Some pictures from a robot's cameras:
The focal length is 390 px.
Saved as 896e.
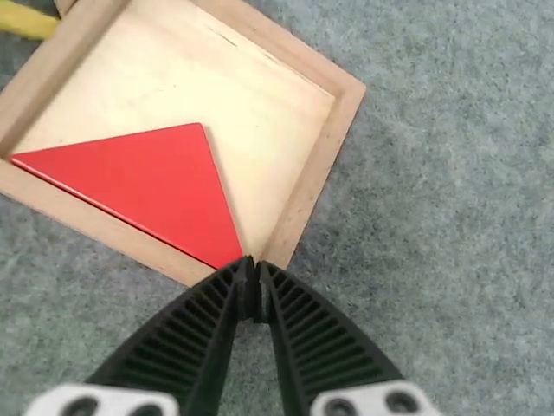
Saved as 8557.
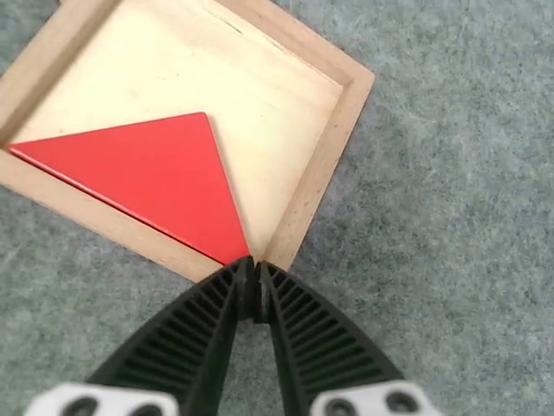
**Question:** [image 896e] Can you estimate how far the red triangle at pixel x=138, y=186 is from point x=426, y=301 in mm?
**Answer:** Roughly 140 mm.

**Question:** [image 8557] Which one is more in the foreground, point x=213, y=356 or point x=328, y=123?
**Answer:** Point x=213, y=356.

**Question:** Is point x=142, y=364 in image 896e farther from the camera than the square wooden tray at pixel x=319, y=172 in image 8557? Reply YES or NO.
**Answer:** NO.

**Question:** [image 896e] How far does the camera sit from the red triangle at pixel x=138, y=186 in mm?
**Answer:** Roughly 147 mm.

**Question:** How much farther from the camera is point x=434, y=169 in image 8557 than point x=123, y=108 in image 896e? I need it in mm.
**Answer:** 40 mm.

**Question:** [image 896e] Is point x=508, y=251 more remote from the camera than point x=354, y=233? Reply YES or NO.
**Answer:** YES.

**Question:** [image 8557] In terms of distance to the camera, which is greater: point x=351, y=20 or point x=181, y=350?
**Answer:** Point x=351, y=20.

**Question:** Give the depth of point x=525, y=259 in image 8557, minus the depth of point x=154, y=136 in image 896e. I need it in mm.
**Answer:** 52 mm.

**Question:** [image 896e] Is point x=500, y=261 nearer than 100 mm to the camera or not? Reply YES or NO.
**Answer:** NO.

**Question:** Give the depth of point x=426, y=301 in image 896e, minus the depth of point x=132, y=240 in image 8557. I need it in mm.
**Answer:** 48 mm.

